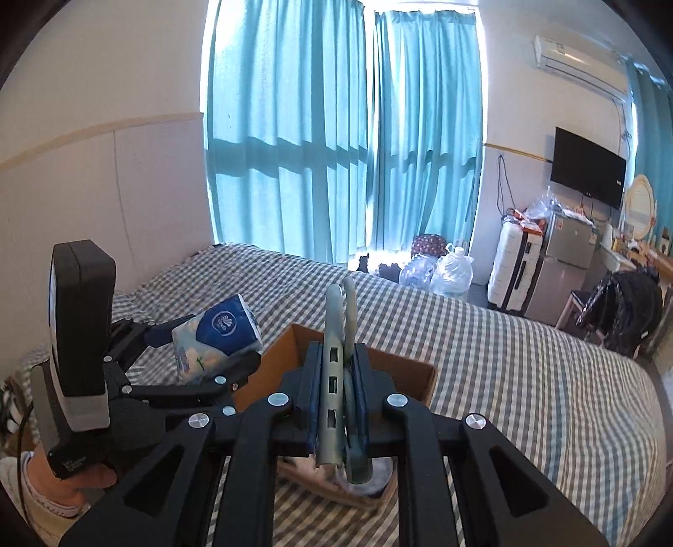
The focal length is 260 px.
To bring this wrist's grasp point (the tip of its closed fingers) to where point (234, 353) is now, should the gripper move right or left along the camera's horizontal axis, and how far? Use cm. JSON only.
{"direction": "left", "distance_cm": 7.5}

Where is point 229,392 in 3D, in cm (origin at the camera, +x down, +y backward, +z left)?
(6.9, -14.2, 6.8)

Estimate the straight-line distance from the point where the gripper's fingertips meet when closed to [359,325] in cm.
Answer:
38.6

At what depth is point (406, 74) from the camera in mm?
1590

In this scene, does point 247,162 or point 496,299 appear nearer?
point 247,162

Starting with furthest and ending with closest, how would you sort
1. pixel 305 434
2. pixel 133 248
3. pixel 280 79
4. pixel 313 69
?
pixel 313 69 → pixel 280 79 → pixel 133 248 → pixel 305 434

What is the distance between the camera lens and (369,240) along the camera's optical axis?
2391 mm

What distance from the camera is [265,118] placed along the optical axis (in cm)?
97.7

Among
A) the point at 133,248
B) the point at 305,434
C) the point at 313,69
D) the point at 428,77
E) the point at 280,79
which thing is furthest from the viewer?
the point at 428,77

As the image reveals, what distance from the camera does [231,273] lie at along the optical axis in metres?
0.699

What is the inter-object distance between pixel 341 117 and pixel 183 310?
1.511 meters

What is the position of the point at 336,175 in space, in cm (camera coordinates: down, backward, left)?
(-70.2, -159.8, 0.6)

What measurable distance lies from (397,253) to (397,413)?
239.2cm

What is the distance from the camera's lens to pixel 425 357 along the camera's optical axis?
43.4 cm

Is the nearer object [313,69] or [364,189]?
[313,69]

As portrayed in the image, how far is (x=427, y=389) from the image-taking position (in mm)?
296

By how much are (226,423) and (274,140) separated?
125.8cm

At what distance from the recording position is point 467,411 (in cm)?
32.9

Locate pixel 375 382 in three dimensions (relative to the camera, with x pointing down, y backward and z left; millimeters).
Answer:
(36, -87, -14)

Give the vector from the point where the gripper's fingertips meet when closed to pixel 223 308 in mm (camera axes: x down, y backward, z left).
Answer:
(-16, -63, 91)

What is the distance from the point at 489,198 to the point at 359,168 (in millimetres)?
1062

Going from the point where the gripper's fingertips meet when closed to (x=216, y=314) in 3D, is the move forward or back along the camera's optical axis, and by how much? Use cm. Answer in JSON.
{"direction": "forward", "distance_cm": 5.9}

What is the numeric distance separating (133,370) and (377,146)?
2201 mm

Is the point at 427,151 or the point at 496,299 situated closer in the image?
the point at 496,299

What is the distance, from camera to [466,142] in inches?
66.38

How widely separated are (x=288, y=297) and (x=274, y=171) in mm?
808

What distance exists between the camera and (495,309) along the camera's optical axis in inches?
64.99
